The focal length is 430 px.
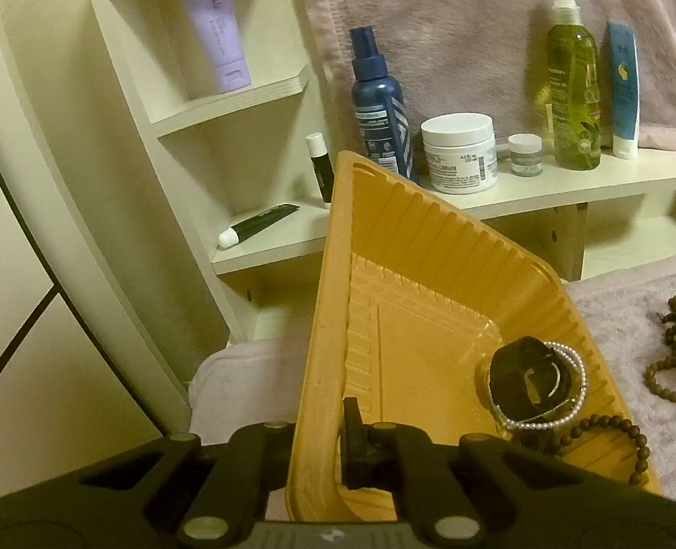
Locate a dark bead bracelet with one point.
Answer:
(613,437)

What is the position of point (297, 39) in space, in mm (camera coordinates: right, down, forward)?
(-35, -210, 338)

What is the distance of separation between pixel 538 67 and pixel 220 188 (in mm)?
328

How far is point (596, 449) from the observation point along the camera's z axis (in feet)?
0.66

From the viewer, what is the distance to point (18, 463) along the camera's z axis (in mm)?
298

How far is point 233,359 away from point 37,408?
0.739 feet

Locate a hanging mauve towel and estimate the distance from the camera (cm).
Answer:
(487,24), 31.3 cm

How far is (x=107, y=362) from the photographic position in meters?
0.49

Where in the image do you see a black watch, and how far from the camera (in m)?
[526,380], 0.252 m

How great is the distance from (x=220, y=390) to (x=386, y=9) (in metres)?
0.36

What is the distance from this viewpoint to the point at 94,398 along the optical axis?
0.44 m

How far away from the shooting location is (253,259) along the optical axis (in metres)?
0.35

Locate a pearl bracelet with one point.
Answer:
(566, 403)

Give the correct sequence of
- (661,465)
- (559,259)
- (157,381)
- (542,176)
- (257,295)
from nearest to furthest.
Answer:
1. (661,465)
2. (542,176)
3. (559,259)
4. (257,295)
5. (157,381)

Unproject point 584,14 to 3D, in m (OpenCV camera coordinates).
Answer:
(0.231, -0.251, 0.297)

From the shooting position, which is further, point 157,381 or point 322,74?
point 157,381

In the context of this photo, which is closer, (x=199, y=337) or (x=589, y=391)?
(x=589, y=391)

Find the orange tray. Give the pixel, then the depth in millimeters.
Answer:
(400, 259), 315 millimeters

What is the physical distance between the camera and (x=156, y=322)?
1.646 feet

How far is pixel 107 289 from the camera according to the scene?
436 millimetres

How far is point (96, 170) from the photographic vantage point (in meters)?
0.39

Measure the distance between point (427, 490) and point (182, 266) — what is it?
1.450 feet
